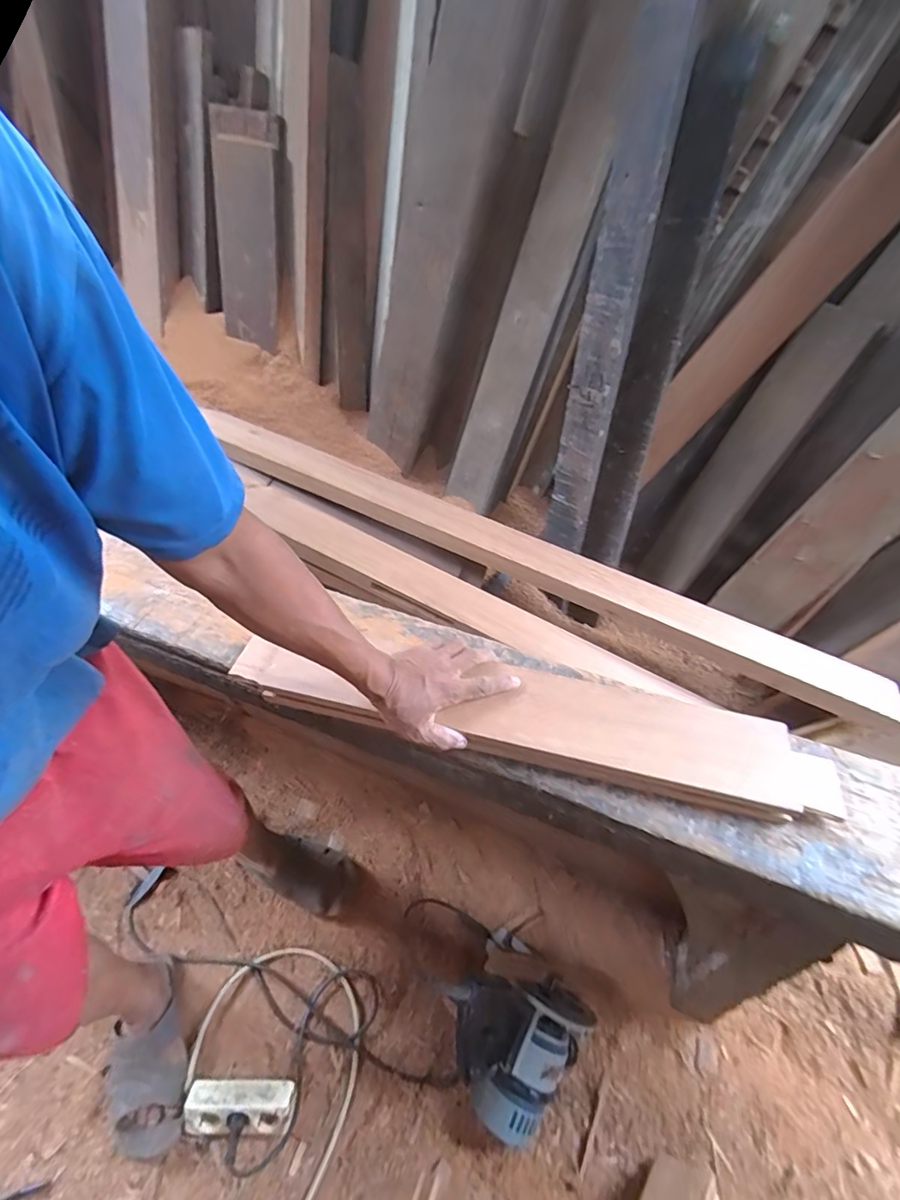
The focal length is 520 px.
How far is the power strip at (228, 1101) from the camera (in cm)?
81.3
